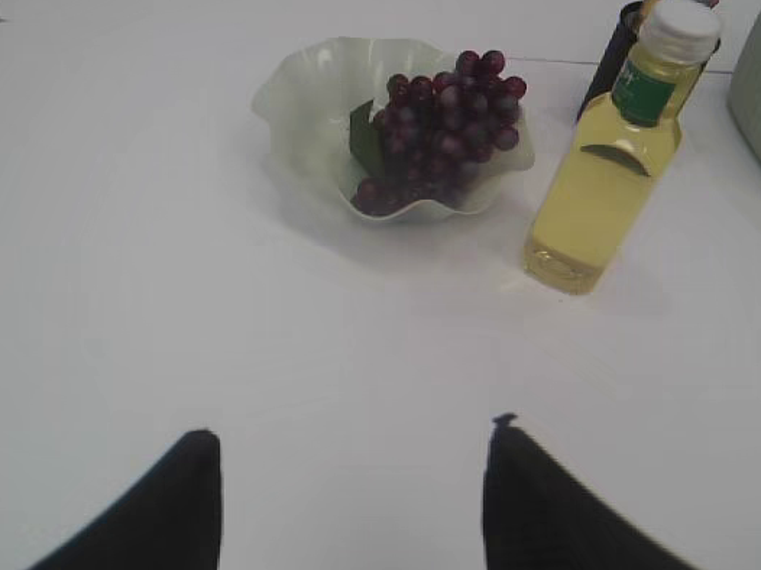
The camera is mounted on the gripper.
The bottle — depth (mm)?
423
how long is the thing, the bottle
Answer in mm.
207
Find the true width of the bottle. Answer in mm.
55
